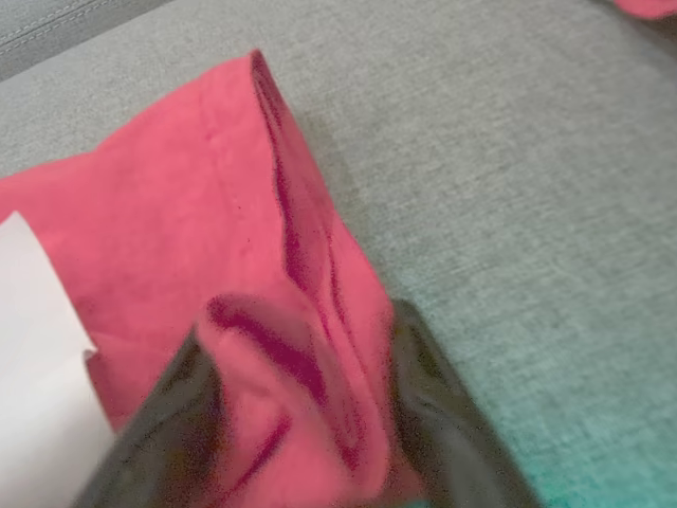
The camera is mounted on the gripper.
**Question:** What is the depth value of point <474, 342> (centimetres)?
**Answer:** 9.4 centimetres

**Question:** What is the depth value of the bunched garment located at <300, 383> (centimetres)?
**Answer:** 8.6 centimetres

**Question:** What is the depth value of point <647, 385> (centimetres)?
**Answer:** 8.5 centimetres

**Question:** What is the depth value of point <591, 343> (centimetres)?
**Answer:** 9.0 centimetres

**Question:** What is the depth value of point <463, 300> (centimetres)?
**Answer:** 10.0 centimetres

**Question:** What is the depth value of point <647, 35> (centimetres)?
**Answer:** 13.6 centimetres

